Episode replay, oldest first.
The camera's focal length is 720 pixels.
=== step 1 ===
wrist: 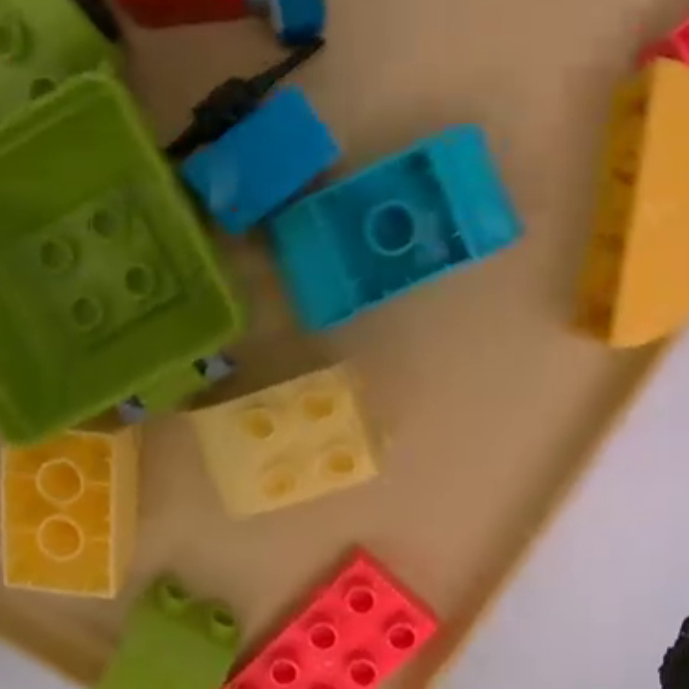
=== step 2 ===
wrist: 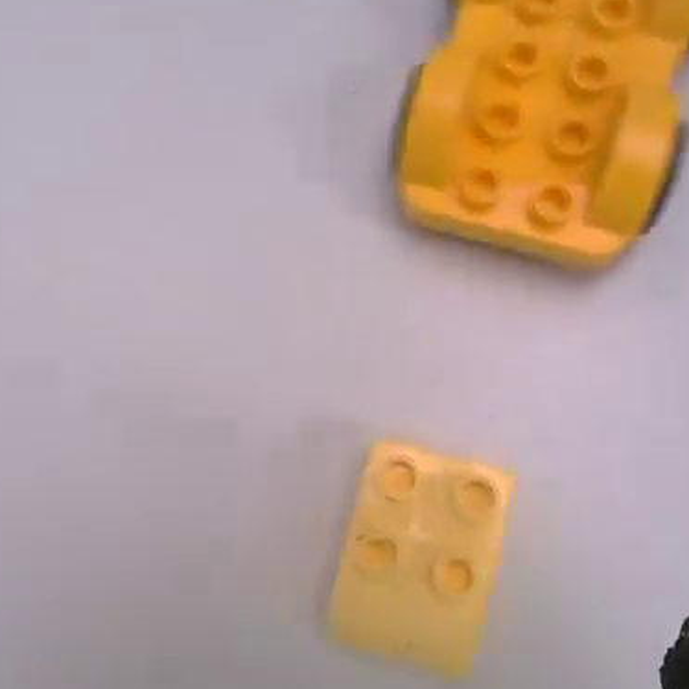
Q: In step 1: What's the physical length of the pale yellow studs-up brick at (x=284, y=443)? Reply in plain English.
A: Roughly 4.6 cm.
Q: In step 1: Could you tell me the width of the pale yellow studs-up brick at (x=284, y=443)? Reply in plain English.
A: About 3.3 cm, judging by the image.
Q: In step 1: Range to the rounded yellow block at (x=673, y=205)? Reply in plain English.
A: Estimated at 16.2 cm.
